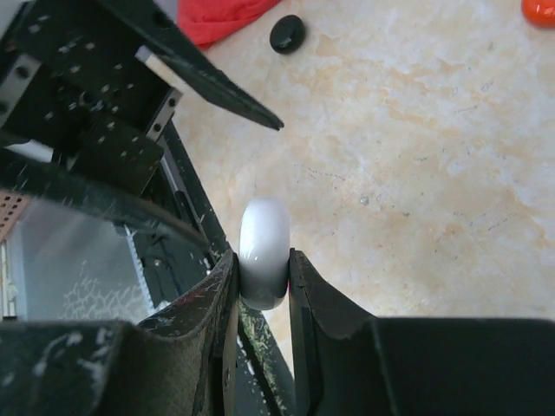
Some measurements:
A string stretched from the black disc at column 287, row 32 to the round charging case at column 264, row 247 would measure 15 in.
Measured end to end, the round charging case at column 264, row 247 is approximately 2 in.
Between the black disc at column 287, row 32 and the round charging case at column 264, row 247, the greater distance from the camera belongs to the black disc.
